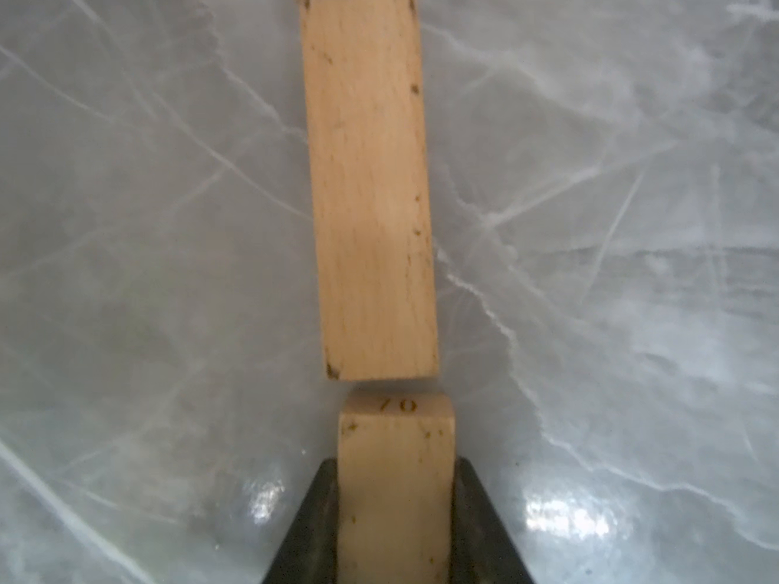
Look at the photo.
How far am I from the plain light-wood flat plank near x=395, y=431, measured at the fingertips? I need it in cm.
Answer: 2.1
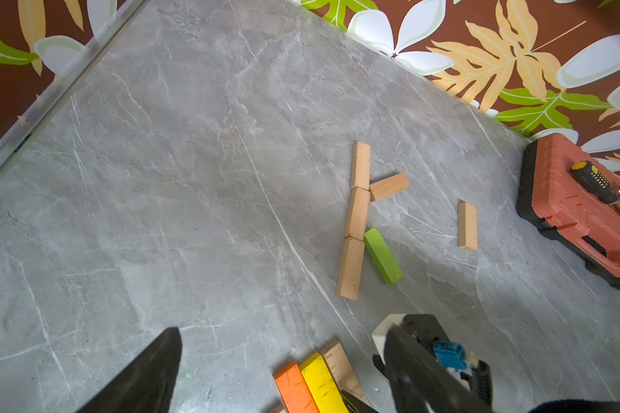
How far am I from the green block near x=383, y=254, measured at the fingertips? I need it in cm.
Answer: 28.3
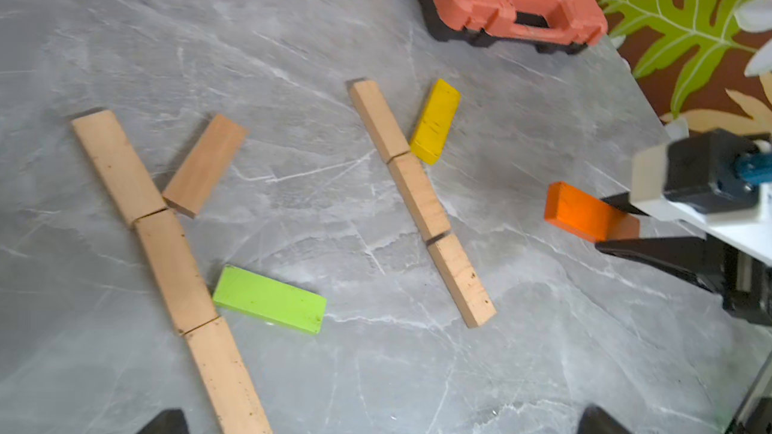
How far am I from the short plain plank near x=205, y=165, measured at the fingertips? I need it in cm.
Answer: 24.5
